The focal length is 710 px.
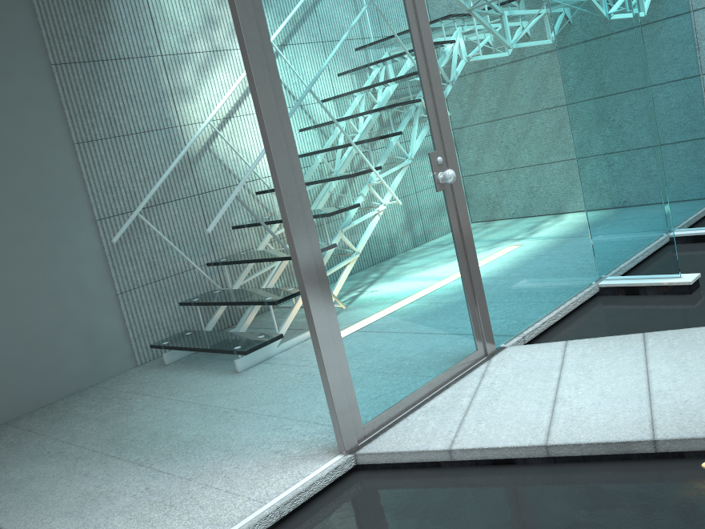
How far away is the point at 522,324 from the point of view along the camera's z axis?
2.90m

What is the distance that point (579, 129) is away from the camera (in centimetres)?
325

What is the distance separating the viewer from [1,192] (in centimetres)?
336

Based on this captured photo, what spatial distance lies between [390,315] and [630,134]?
1530mm

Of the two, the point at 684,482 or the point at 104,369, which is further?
the point at 104,369

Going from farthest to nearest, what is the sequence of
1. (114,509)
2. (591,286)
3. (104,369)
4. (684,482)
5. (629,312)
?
(104,369) > (591,286) > (629,312) > (114,509) > (684,482)

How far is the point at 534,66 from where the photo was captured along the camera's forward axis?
10.0 ft

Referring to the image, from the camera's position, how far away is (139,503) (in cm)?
214

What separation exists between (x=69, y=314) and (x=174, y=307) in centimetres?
59

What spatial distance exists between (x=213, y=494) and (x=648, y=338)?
5.16ft

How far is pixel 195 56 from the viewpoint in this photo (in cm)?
416

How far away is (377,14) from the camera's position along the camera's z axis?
235 centimetres

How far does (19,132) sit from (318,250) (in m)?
2.10

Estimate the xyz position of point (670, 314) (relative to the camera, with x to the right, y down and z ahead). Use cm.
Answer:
(128, 20, 288)

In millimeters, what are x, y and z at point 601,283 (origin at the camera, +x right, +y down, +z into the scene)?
(1165, 90, 3332)

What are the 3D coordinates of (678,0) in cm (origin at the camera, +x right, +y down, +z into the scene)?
(170, -137, 368)

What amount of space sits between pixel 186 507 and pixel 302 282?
729mm

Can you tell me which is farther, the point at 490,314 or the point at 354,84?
the point at 490,314

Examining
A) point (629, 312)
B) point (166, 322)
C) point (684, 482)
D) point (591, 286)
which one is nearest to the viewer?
point (684, 482)

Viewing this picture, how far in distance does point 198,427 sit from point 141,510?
0.59 meters

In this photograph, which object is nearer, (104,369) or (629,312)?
(629,312)

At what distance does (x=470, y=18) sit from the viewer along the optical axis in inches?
107

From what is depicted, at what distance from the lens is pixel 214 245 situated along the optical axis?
13.8ft
